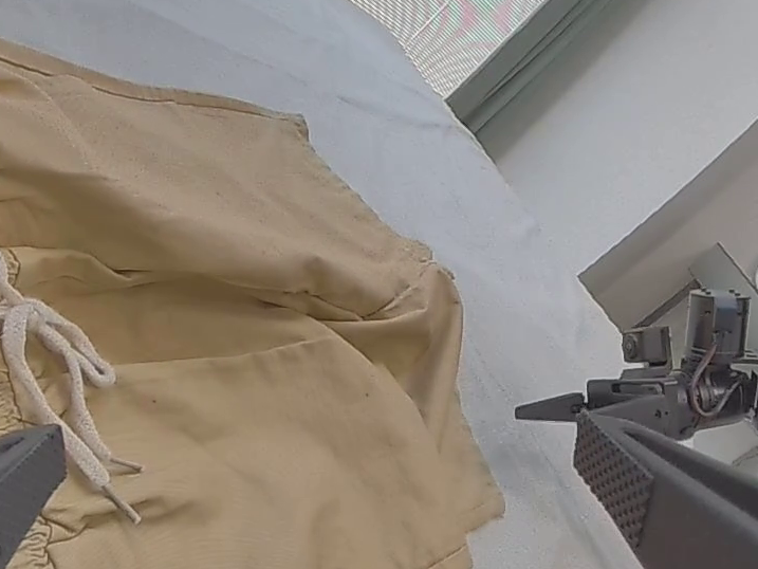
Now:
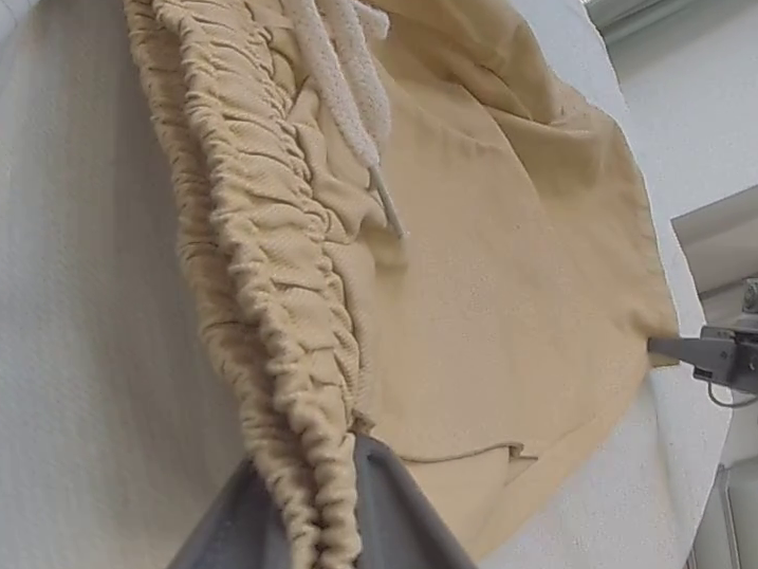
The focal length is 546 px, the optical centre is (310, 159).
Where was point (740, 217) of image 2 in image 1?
[656, 240]
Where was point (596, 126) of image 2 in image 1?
[427, 297]
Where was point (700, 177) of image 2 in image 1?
[605, 218]
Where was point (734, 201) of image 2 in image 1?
[644, 229]
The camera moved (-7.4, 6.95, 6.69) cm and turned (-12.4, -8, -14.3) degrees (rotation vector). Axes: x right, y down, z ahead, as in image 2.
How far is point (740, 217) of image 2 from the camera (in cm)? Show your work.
Match in image 1: (656, 240)
Lens distortion: too large to triangulate
Estimated depth ≈ 194.2 cm
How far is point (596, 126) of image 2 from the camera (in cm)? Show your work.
Match in image 1: (427, 297)
Lens distortion: too large to triangulate
Estimated depth ≈ 37.6 cm
